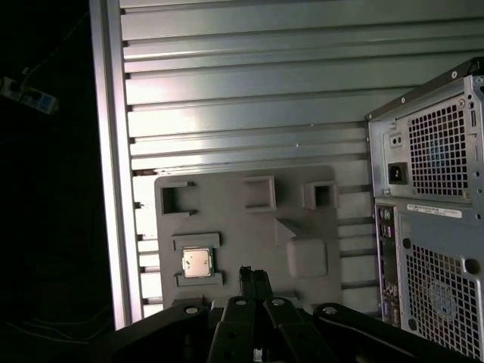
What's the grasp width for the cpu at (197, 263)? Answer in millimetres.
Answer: 35 mm
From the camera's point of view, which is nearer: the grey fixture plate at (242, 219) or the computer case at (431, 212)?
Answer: the computer case
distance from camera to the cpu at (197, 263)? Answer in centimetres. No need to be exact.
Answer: 35 cm
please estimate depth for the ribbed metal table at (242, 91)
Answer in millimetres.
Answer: 367 mm
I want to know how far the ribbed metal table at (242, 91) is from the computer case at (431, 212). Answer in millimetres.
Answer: 241 mm
